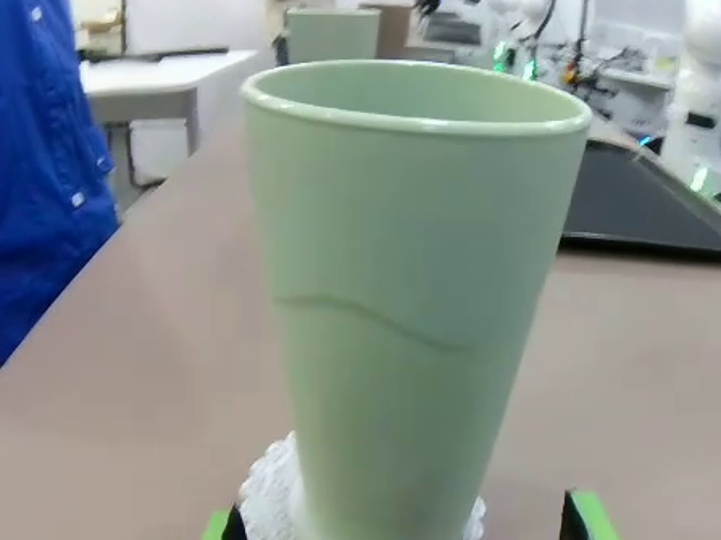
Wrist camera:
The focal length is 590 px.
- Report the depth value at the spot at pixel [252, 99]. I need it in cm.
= 12.4
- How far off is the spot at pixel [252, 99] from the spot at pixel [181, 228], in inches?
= 13.8
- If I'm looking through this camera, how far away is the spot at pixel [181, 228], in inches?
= 17.9
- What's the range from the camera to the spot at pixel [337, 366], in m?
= 0.142
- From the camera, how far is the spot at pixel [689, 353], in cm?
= 32.0
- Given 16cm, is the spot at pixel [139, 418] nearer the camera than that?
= no
